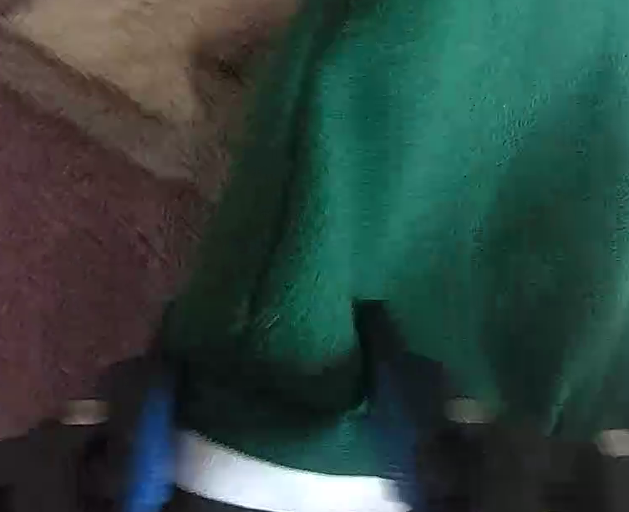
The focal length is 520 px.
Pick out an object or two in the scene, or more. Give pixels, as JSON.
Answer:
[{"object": "dark green garment", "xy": [504, 48]}]

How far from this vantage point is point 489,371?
0.495ft

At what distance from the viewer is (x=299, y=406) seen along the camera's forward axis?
105 mm

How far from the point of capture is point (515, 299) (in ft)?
0.474

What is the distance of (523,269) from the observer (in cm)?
14.2

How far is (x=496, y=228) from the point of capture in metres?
0.137
